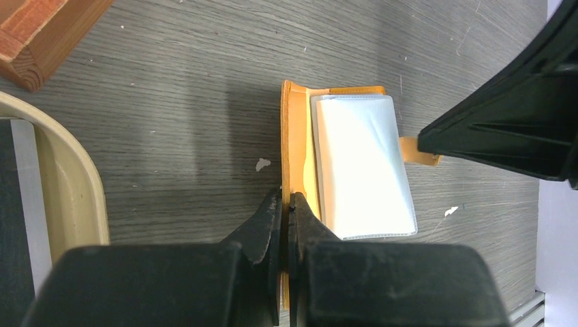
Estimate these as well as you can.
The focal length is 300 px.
Q: Quick one: depth of the surface at (356, 229)?
A: About 18.7 cm
Q: I need to know if the surface at (122, 177) is closer than 8 cm to the camera.
A: No
Q: What's the additional depth of the surface at (541, 308) compared with the surface at (469, 137)?
A: About 29.8 cm
Q: is the camera less than 23 cm away from the surface at (52, 223)
A: Yes
Q: Depth-wise, the surface at (83, 259) or the surface at (276, 117): which comes first?
A: The surface at (83, 259)
Q: Any idea how far the surface at (356, 229) is from the surface at (122, 177)?
A: About 13.5 cm
